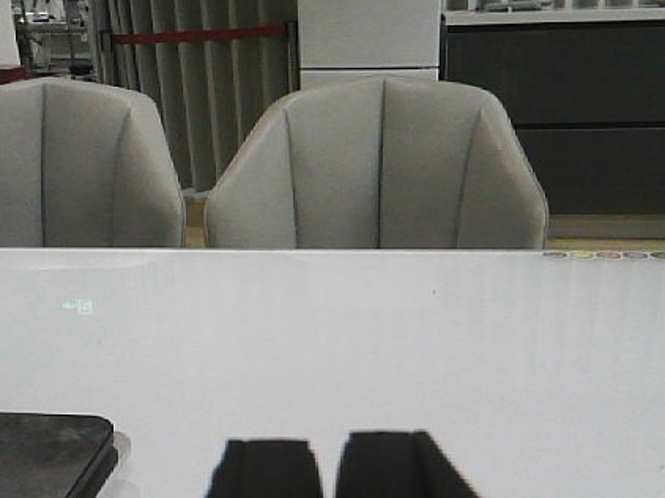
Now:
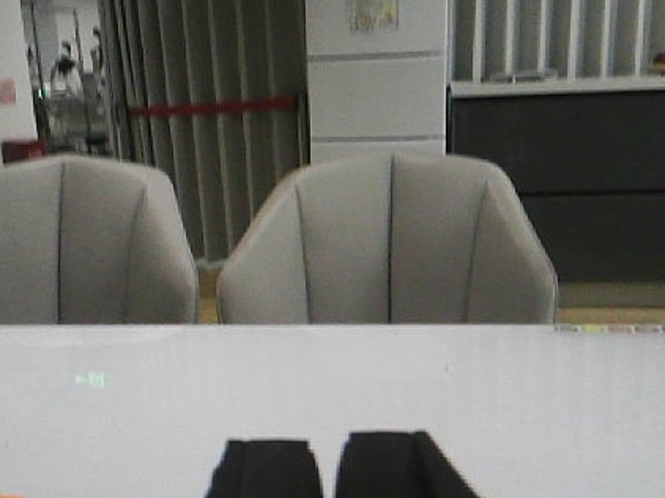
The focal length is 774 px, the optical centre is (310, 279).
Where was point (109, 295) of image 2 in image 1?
[95, 221]
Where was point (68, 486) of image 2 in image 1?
[54, 401]
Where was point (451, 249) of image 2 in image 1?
[442, 177]
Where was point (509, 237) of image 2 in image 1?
[501, 163]
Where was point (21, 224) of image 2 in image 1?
[3, 148]
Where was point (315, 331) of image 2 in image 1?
[304, 256]
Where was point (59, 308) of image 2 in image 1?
[43, 231]
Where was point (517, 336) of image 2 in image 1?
[506, 261]
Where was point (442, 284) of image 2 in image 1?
[431, 212]
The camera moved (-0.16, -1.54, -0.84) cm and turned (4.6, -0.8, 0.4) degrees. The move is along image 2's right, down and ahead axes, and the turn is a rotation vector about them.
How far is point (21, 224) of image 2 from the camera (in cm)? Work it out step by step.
Same point in image 1: (3, 148)
Lens distortion: small
Without the rotation = (3, 148) rotated by (-4.6, 0.8, -0.4) degrees = (18, 214)
Shift in y = 214 - 224 = -10 px
Pixels from centre = 214 - 279 = -65 px
Depth = (focal length * move down - pixels from centre * move ahead) / shift = (774 * (-1.54) - (-65) * (-0.84)) / (-10) = (-1191.96 - 54.6) / (-10) = -1246.56 / (-10) = 124.7 cm
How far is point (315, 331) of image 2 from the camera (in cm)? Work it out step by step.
Same point in image 1: (304, 256)
Lens distortion: small
Without the rotation = (304, 256) rotated by (-4.6, 0.8, -0.4) degrees = (315, 318)
Shift in y = 318 - 331 = -13 px
Pixels from centre = 318 - 279 = 39 px
Depth = (focal length * move down - pixels from centre * move ahead) / shift = (774 * (-1.54) - 39 * (-0.84)) / (-13) = (-1191.96 - (-32.76)) / (-13) = -1159.2 / (-13) = 89.2 cm
